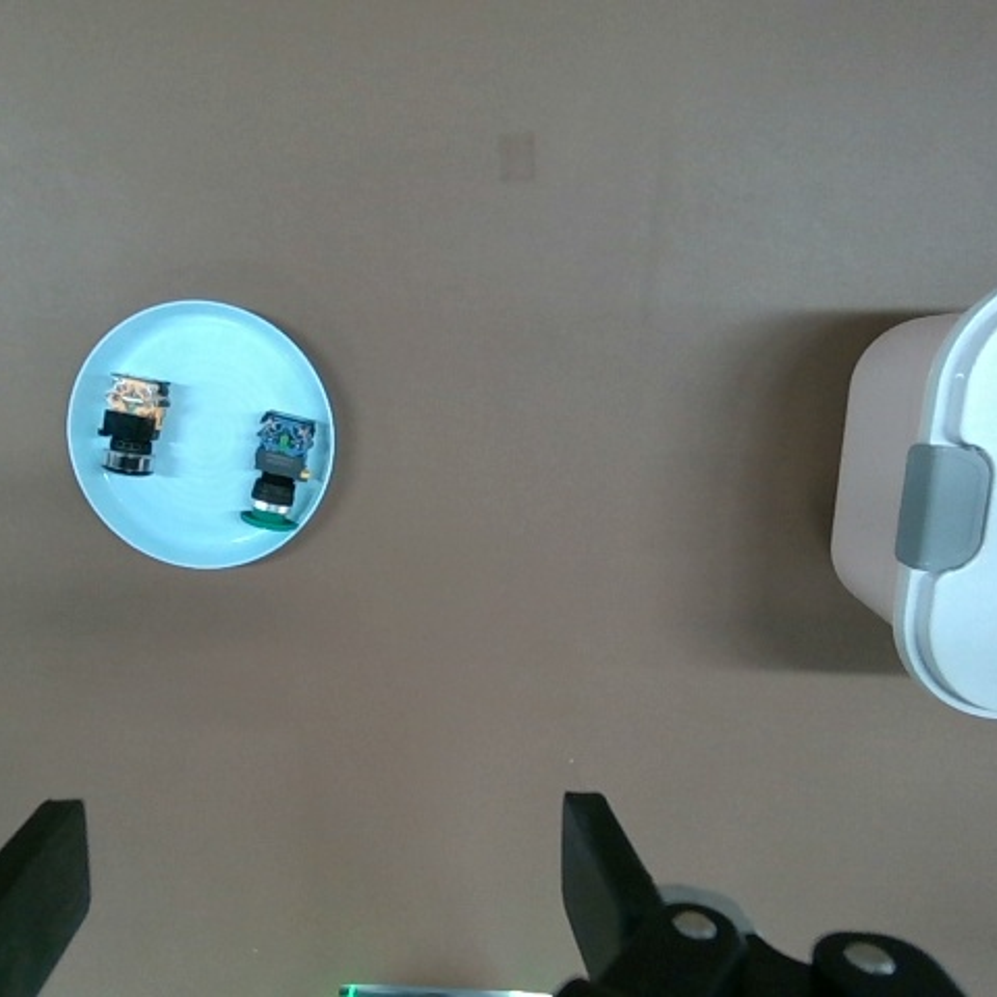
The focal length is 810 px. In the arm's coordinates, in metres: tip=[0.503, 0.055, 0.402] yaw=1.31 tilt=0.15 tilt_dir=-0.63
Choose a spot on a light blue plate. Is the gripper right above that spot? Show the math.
Light blue plate: at (233, 368)
Spot straight below the gripper: (397, 463)
Gap right in the picture ≈ -0.110 m
Gap up in the picture ≈ 0.068 m
Picture right, in the arm's axes = (cos(yaw), sin(yaw)) = (cos(1.31), sin(1.31)) = (0.258, 0.966)
Picture up, in the arm's axes = (-sin(yaw), cos(yaw)) = (-0.966, 0.258)
Move = gap right × picture right + gap up × picture up = -0.110 × (0.258, 0.966) + 0.068 × (-0.966, 0.258) = (-0.094, -0.089) m
Goal = tip + move = (0.503, 0.055) + (-0.094, -0.089) = (0.409, -0.034) m
Distance to move = √((-0.094)² + (-0.089)²) = 0.129 m
Lined up (within 0.02 m)? 0.129 ≥ 0.02, so no
